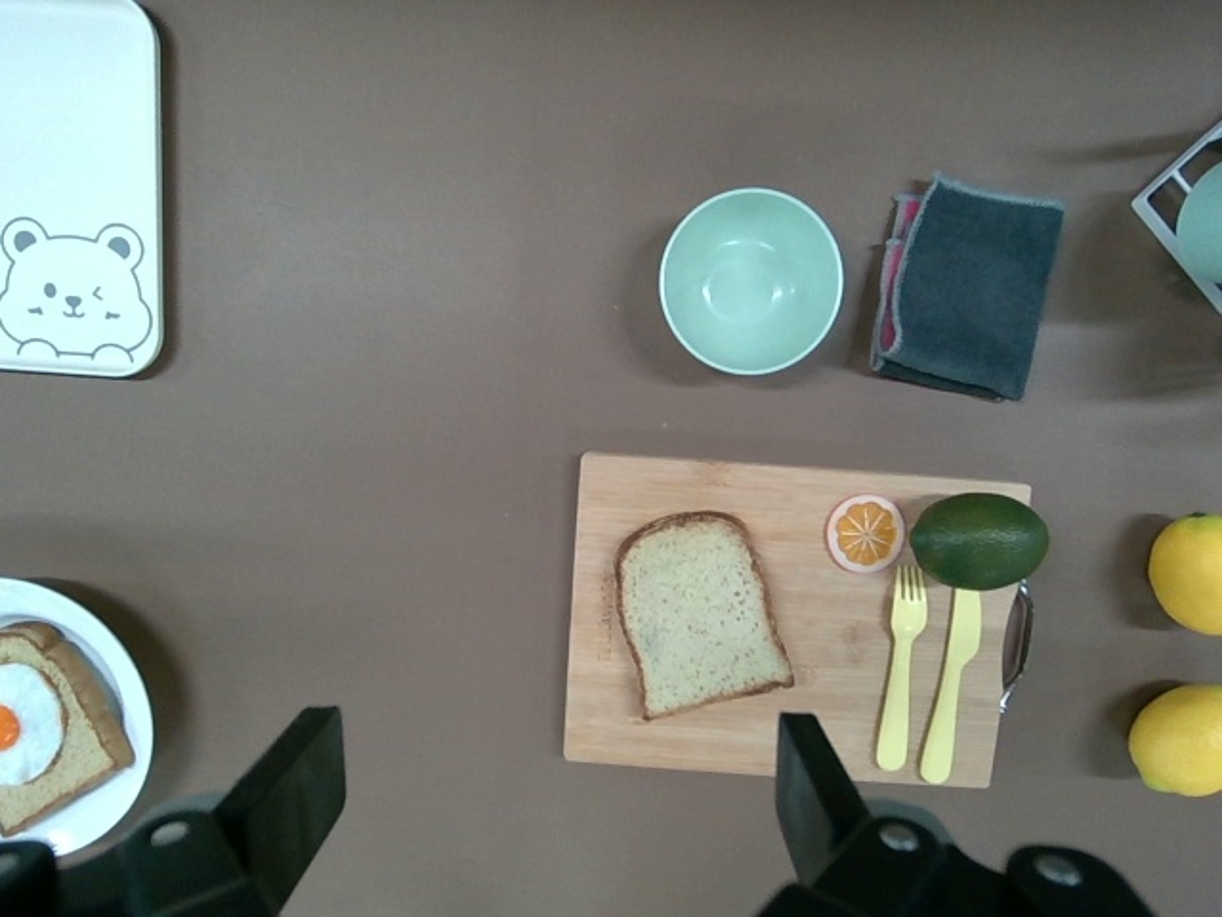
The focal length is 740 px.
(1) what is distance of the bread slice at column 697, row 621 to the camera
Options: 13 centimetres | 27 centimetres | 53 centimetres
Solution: 53 centimetres
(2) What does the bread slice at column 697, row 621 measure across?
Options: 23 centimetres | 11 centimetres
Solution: 11 centimetres
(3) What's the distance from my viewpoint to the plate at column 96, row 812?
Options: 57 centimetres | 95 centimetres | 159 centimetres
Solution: 57 centimetres
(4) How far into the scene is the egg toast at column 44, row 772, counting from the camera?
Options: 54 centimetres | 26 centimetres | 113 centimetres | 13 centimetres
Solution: 54 centimetres
